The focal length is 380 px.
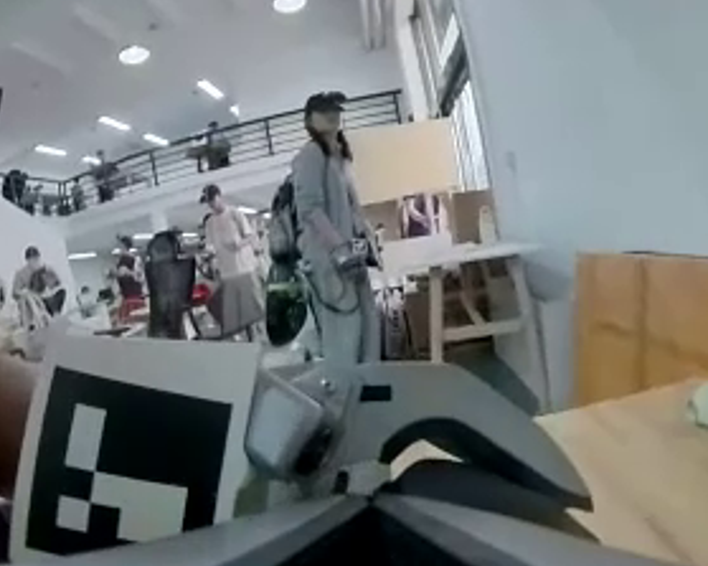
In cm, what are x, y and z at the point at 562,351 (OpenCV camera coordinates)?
(82.5, 26.7, 138.4)

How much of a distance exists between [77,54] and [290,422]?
5.45m

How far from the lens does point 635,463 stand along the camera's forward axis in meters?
0.49

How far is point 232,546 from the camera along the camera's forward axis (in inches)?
2.79

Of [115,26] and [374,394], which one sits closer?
[374,394]

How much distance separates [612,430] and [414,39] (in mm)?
5828

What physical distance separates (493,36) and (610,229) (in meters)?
1.40

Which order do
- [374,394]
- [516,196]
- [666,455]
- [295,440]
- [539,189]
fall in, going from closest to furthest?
[295,440]
[374,394]
[666,455]
[539,189]
[516,196]

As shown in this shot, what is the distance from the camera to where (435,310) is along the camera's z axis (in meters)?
1.47

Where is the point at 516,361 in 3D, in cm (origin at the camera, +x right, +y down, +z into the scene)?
(84.2, 40.5, 186.1)

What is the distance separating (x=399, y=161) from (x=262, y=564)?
3.37 m

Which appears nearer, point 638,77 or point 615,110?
point 638,77

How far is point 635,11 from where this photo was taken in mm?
806

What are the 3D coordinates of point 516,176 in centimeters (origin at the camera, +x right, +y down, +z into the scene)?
(88.7, -59.4, 197.4)

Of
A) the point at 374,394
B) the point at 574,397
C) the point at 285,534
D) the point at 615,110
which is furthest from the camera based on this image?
the point at 574,397

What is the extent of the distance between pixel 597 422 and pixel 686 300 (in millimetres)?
445

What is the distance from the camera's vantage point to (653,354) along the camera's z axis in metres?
0.88

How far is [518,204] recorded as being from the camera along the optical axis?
6.524 feet

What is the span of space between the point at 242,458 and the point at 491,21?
2477 millimetres

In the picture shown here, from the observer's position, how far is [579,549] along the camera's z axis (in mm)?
65

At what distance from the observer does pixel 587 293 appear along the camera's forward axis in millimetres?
1229

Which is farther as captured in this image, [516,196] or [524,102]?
[516,196]

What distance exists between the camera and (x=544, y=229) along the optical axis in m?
1.71
